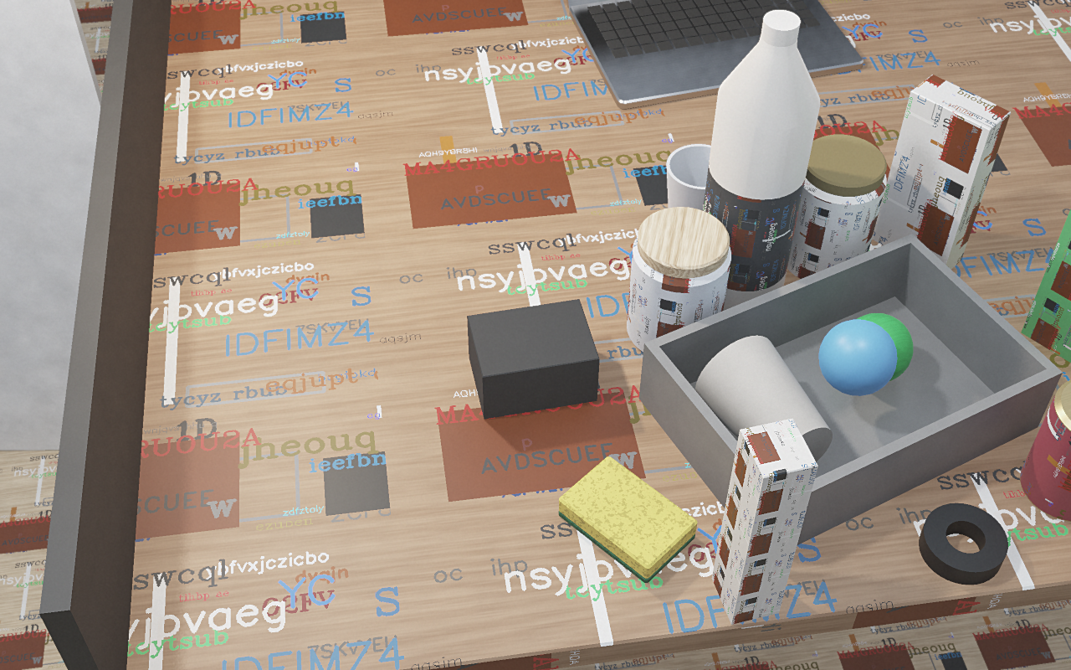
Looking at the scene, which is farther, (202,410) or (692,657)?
(692,657)

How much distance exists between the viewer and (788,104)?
1100 millimetres

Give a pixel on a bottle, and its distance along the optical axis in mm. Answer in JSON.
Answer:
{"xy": [762, 157], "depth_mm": 1128}

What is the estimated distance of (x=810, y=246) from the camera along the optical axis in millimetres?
1272

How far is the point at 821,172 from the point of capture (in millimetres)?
1223

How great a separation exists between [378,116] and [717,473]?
62.3 centimetres

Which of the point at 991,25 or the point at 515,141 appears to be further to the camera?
the point at 991,25

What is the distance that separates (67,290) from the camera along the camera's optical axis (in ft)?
6.072

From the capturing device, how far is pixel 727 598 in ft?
3.418

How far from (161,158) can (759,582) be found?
0.818 m

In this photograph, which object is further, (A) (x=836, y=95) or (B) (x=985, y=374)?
(A) (x=836, y=95)

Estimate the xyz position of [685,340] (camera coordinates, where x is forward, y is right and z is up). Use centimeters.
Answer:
(116.4, 13.3, -0.5)

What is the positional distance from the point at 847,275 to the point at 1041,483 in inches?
10.06

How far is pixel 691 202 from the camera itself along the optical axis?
1283 millimetres

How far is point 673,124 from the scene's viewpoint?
58.45 inches

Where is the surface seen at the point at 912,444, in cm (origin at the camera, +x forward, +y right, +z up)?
(107.7, 30.9, -9.0)

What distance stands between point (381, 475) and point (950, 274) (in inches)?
21.74

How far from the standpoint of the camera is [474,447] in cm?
116.7
